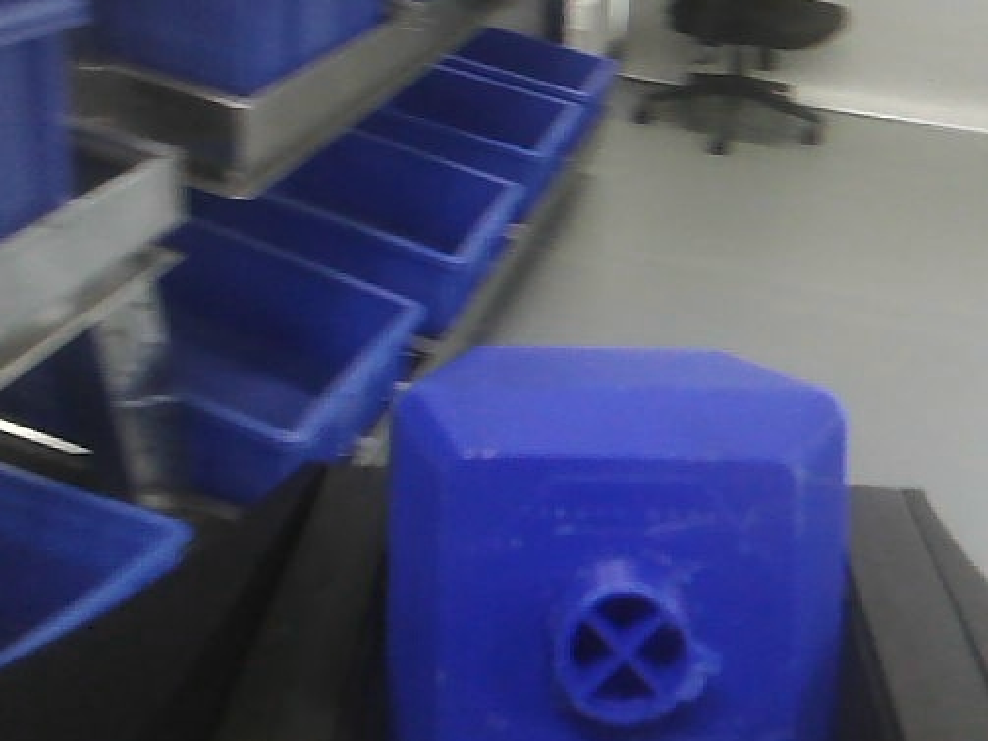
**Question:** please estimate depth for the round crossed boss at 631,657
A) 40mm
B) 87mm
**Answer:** B

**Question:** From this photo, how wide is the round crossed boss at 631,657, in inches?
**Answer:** 0.5in.

